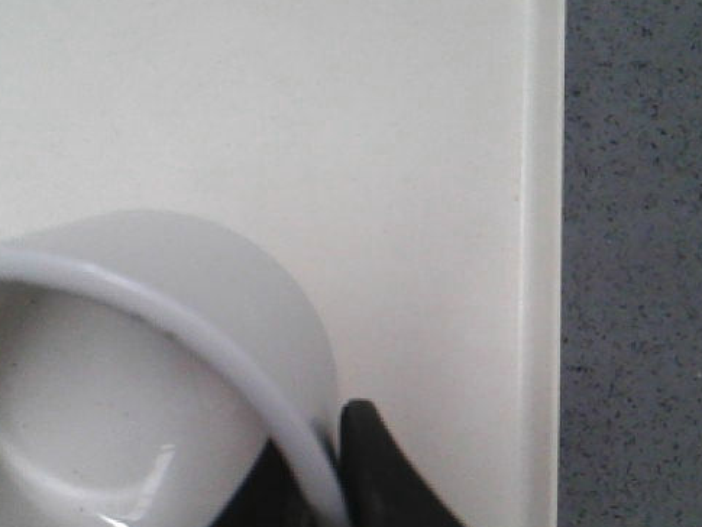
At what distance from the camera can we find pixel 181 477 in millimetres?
167

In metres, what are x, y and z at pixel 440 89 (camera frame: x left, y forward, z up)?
(-0.032, 0.255, 0.062)

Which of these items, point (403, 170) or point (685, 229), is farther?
point (685, 229)

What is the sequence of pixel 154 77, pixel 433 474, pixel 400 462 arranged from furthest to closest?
1. pixel 433 474
2. pixel 154 77
3. pixel 400 462

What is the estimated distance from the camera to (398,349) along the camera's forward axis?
24.5 centimetres

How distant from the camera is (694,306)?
28.5 centimetres

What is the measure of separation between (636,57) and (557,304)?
0.11 metres

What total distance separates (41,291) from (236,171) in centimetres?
8.5

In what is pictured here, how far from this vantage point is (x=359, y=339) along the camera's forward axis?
0.790ft

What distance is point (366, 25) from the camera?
9.76 inches

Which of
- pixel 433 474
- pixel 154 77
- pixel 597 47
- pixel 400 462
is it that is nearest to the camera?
pixel 400 462

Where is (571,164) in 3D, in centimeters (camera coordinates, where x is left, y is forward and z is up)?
(-8.2, 27.2, 3.7)

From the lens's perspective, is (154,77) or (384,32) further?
(384,32)

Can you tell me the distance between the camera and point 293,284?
234mm

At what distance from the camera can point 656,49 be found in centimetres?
28.6

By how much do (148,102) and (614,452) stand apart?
0.680 ft

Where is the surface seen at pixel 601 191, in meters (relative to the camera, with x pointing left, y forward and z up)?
(-0.094, 0.275, 0.027)

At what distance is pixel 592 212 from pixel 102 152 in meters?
0.18

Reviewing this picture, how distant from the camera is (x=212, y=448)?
0.555 feet

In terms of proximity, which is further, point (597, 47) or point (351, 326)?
point (597, 47)

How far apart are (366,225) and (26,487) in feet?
0.43

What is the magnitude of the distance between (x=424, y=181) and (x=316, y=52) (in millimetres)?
58

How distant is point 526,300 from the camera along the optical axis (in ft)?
0.85
